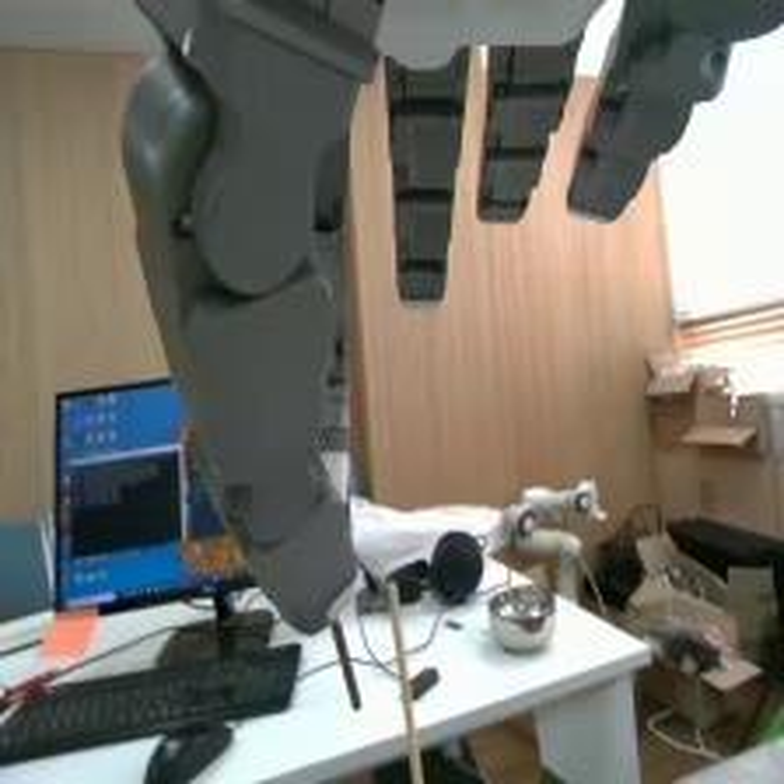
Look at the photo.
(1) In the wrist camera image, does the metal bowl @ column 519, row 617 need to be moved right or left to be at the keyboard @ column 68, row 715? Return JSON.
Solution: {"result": "left"}
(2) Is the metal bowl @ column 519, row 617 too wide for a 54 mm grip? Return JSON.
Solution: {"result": true}
